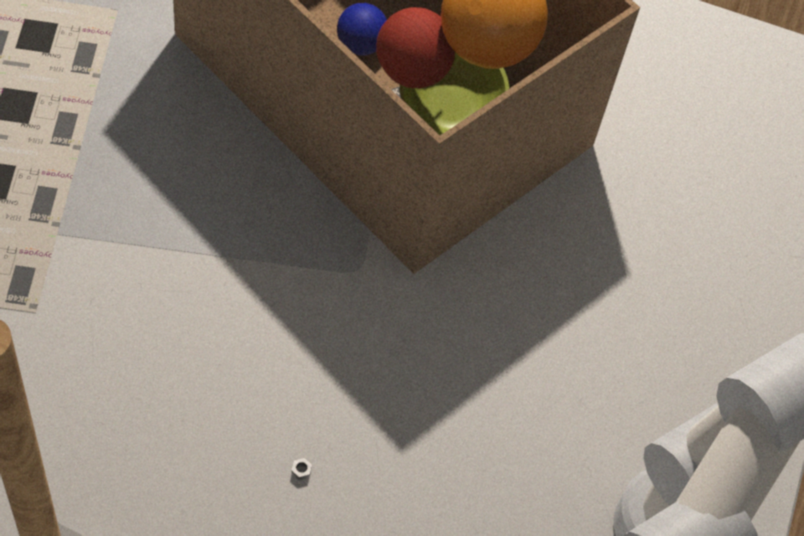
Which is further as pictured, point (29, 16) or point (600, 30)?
point (29, 16)

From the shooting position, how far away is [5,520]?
1.047m

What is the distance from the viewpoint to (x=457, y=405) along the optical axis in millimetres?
1126

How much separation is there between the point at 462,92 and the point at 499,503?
33.6 cm

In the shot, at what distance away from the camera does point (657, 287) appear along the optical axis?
119.7cm

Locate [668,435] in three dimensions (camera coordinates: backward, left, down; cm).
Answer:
(-97.9, -17.0, 10.7)

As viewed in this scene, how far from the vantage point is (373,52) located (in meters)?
1.272

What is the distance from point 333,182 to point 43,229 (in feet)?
0.737

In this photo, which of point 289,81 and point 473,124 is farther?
point 289,81

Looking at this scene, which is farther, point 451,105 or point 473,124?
point 451,105

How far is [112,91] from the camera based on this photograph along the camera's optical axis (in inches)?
49.04

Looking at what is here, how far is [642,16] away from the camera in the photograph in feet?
4.409

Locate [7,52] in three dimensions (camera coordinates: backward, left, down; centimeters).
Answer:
(-125.6, 32.3, -17.6)

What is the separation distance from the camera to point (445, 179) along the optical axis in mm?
1091

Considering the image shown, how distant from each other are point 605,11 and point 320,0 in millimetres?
280

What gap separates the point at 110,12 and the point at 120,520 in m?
0.454

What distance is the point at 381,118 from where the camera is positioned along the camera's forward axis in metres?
1.082
